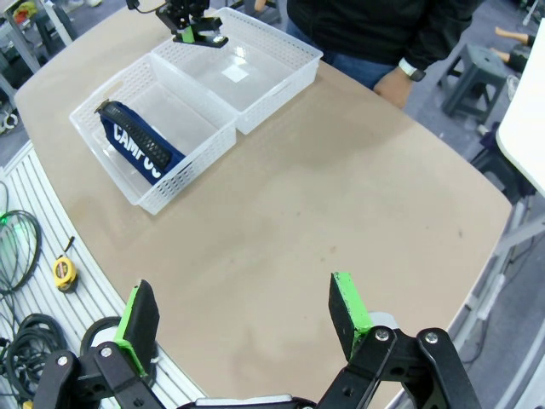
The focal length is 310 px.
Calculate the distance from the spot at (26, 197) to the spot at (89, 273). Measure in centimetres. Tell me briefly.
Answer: Looks like 31.2 cm.
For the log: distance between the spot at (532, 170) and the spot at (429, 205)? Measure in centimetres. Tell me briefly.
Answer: roughly 27.8 cm
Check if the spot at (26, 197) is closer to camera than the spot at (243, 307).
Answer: no
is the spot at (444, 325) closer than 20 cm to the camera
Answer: no
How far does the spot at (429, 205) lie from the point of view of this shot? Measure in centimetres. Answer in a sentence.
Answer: It's about 46.4 cm away.
